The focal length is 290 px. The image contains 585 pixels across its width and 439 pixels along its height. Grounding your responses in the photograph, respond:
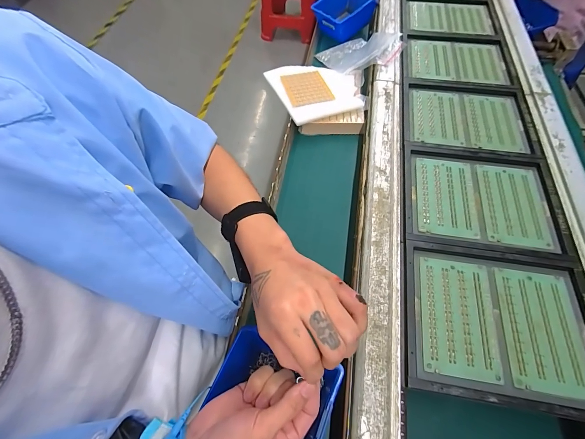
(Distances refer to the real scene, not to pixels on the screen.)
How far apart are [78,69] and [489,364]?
466mm

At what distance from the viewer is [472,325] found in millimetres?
341

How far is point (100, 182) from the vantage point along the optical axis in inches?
7.93

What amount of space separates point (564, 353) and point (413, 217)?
22.7 cm

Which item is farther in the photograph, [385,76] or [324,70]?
[324,70]

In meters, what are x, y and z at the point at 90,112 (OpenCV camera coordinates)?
(-0.148, -0.078, 0.221)

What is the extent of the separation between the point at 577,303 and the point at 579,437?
169 mm

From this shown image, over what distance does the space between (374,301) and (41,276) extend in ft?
1.026

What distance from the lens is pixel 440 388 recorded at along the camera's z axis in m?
0.304

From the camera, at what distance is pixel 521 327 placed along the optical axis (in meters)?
0.334

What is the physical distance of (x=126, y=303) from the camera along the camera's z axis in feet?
0.800

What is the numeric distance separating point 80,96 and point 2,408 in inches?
8.07

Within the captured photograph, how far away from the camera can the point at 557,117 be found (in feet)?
1.624

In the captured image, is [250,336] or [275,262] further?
[250,336]

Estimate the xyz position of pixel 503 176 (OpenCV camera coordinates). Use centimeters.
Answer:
(33.2, -6.7, 45.2)

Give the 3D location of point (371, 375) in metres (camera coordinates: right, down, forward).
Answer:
(0.086, 0.169, 0.311)

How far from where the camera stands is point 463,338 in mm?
334

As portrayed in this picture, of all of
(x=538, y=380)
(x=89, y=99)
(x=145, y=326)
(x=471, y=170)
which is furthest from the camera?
(x=471, y=170)

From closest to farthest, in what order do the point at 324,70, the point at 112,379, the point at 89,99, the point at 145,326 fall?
the point at 89,99, the point at 112,379, the point at 145,326, the point at 324,70

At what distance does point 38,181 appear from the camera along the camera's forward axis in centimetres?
17.9

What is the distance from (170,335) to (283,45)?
206.8cm

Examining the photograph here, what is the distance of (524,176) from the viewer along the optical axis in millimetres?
447
